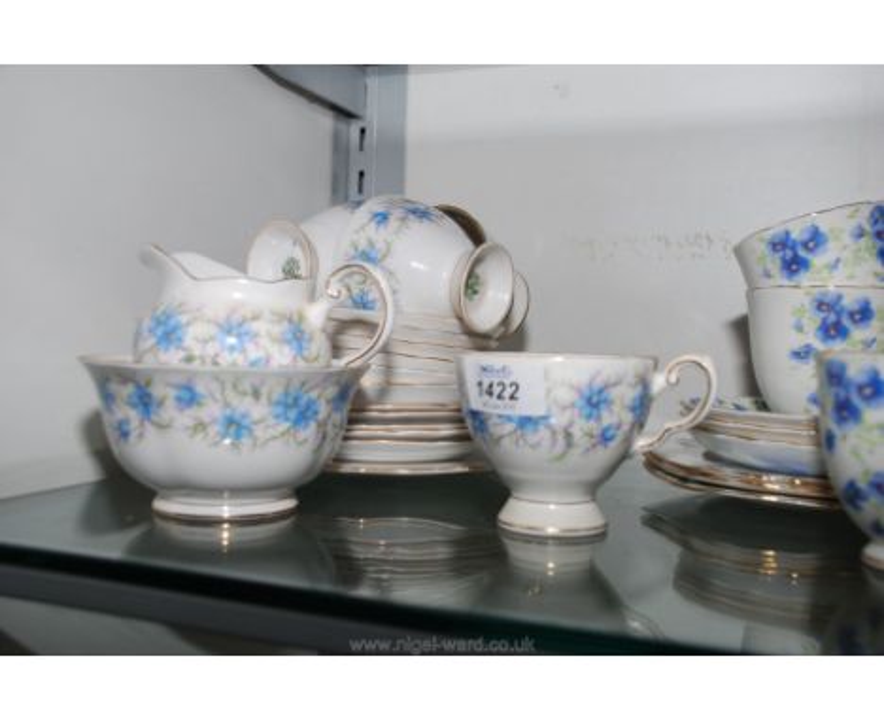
distance camera the saucer at pixel (735,477)
Give it in inches. Tell me briefly.
=> Estimated at 24.5 inches.
Is it the white porcelain cream jug at pixel (248,318) or point (673,254) that's farther from the camera? Tell me briefly.
=> The more distant is point (673,254).
Length of the straight line joining the white porcelain cream jug at pixel (248,318) and the white porcelain teacup at pixel (565,428) in inches? Tell me briefly.
=> I'd say 5.6 inches.
Need to know the nearer one: point (654,225) or the white porcelain teacup at pixel (565,428). Tell me briefly.
=> The white porcelain teacup at pixel (565,428) sits closer.
Let me know how far beyond the white ceramic bowl at pixel (221,431) point (180,104) sits along the viewing direction. Give it in inches. Tell me briefly.
=> Close to 6.3 inches.
How far from the camera would you say point (837,326) is in inches? Tell me briefly.
=> Approximately 25.8 inches.
